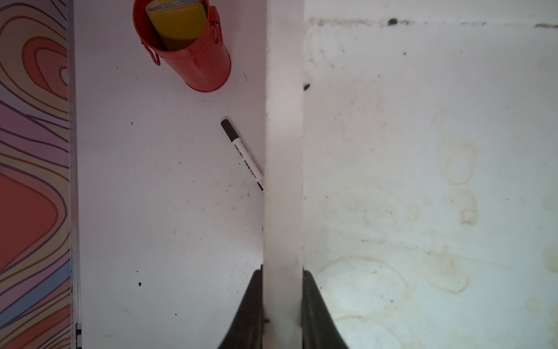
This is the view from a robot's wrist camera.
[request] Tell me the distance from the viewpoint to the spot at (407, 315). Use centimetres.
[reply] 10.9 cm
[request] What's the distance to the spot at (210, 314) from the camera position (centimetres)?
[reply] 33.7 cm
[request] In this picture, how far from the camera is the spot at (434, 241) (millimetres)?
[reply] 109 mm
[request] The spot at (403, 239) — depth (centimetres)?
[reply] 11.0 cm
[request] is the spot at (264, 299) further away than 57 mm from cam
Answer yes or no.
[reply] yes
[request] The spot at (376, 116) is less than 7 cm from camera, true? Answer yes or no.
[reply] no
